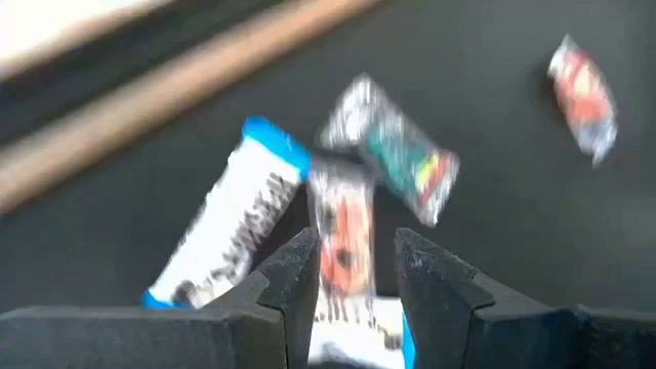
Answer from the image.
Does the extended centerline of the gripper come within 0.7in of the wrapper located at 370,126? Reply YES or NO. NO
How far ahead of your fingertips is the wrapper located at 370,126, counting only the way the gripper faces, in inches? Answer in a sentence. The wrapper located at 370,126 lies ahead of the gripper tips, along the gripper axis, by 2.7in.
